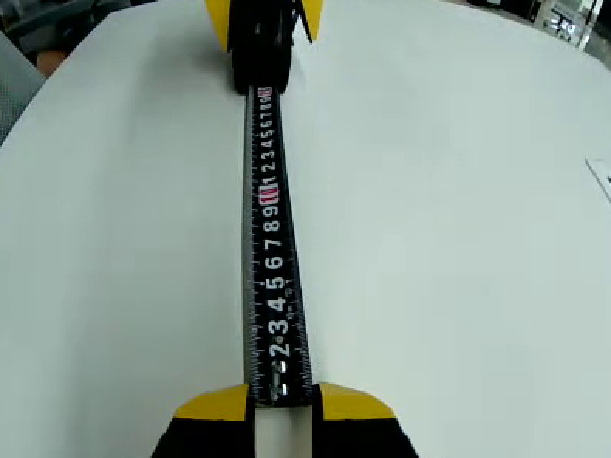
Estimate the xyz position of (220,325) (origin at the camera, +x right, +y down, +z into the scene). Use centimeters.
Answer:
(-3.9, 4.4, 14.1)

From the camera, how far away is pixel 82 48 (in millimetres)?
319

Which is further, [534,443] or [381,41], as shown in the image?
[381,41]

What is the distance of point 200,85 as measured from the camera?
0.248 meters

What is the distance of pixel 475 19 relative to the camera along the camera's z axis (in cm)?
44.7

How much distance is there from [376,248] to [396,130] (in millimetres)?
103

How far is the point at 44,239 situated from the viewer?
0.158 m

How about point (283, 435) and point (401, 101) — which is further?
point (401, 101)

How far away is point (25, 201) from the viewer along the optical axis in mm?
174

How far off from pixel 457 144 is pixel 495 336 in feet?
0.472

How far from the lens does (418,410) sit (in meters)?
0.124

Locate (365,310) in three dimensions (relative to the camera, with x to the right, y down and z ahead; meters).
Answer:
(0.029, 0.038, 0.150)

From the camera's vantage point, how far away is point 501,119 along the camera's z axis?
0.253m

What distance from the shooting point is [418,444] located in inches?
4.52

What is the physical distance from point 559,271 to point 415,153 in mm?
129

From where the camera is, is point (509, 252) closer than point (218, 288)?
No

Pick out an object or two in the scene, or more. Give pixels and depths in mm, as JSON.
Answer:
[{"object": "black tape measure case", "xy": [263, 41], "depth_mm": 200}]

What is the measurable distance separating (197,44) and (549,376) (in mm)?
412
